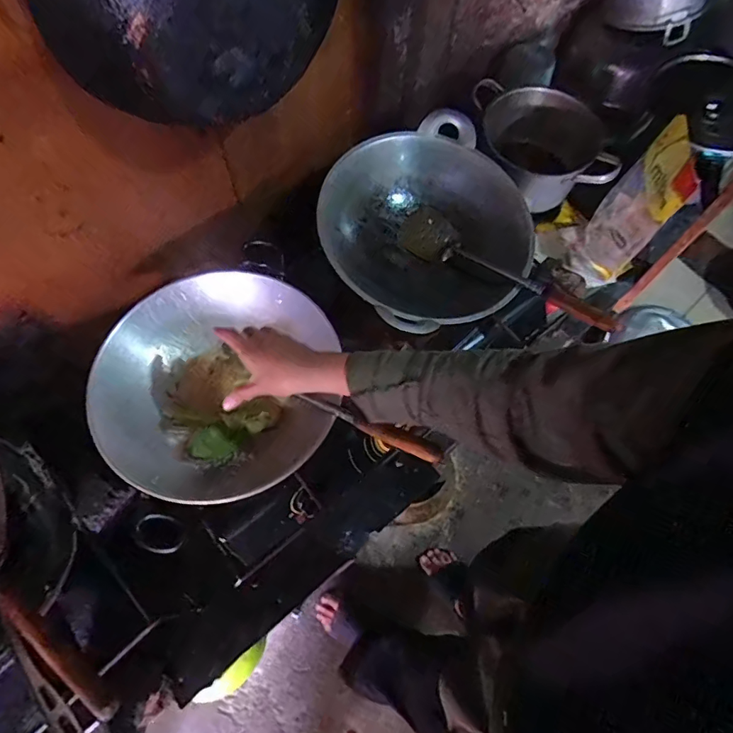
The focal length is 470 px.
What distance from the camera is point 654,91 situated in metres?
1.036

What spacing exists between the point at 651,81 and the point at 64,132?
1.155 meters

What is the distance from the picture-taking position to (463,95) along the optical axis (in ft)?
3.276

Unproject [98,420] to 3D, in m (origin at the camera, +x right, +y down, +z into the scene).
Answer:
(-0.350, 0.071, 0.615)

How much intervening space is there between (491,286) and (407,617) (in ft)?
3.031

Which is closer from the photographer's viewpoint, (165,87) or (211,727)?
(165,87)

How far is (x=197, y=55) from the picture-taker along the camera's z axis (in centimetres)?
45.2

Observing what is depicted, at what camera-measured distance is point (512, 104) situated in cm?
98.2

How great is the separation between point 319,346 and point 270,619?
1.510 ft

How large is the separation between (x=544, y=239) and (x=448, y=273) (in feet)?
1.038

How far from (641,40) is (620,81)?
0.082 metres

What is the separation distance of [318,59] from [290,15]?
334 mm

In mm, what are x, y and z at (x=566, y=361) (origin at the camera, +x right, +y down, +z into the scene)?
(157, -4, 369)

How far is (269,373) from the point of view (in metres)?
0.526

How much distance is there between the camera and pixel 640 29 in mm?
1044

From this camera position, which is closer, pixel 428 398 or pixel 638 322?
pixel 428 398

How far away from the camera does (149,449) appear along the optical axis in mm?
649

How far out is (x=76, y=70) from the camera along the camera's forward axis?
1.588 feet

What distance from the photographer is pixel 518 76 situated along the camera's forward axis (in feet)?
3.568

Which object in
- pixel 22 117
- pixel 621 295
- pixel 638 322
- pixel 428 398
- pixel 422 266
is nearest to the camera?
pixel 428 398

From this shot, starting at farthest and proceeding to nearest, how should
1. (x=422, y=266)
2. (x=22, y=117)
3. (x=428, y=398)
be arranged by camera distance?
(x=422, y=266), (x=22, y=117), (x=428, y=398)

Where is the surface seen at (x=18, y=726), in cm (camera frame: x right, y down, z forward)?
(-55.5, 57.4, 74.9)
